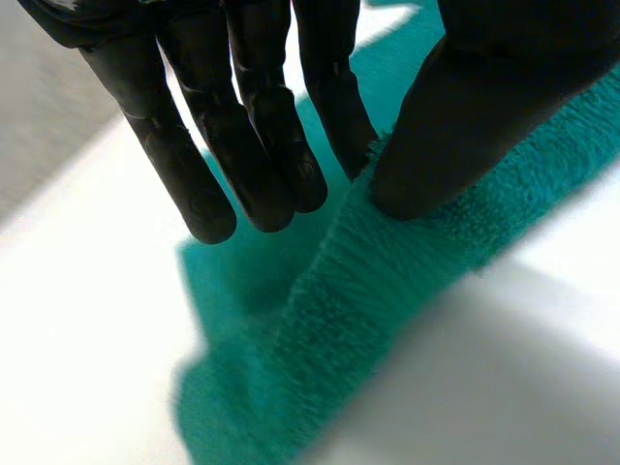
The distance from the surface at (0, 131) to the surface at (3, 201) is 10.0 cm.
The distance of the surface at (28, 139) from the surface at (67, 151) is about 4.8 cm.
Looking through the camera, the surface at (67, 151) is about 56.3 cm away.
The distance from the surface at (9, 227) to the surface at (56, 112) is 17.3 cm.
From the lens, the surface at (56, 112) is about 53.8 cm away.
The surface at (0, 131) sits 51.1 cm from the camera.
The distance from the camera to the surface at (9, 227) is 50.4 cm.
